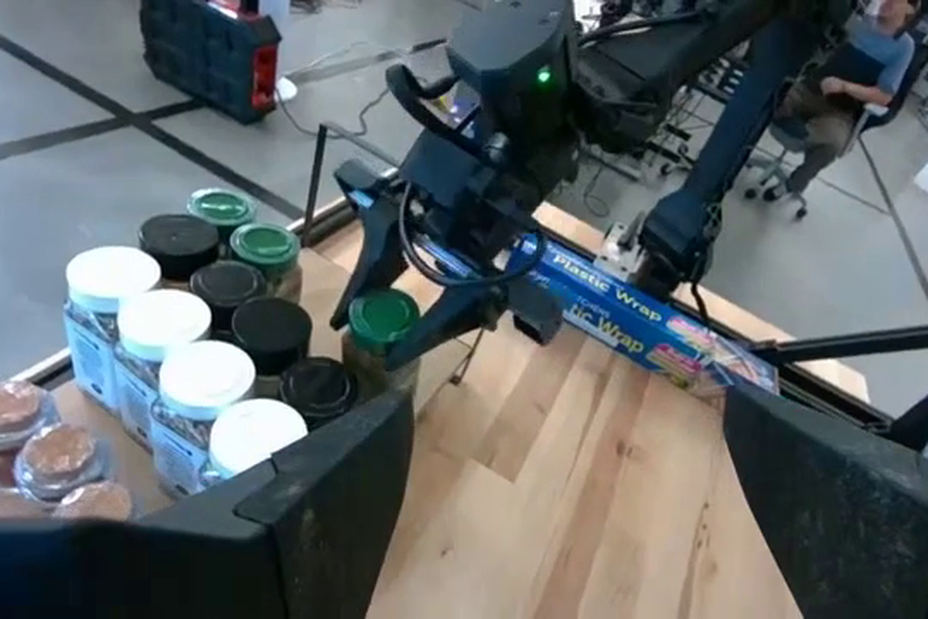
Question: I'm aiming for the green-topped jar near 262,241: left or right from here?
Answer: left

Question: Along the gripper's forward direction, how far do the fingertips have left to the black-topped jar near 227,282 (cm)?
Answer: 23.1cm

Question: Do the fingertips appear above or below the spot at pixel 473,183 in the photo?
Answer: below

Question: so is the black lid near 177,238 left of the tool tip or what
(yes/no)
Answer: yes

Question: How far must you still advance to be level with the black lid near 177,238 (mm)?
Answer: 249mm

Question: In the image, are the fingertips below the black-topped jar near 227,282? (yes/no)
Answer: yes

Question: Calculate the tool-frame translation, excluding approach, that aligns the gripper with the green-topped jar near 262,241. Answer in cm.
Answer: 18.3cm to the left; 2.8cm down

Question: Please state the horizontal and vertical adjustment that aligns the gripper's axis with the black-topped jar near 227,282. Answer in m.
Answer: 0.187m to the left; 0.043m down

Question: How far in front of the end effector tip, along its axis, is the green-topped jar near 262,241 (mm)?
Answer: 277mm

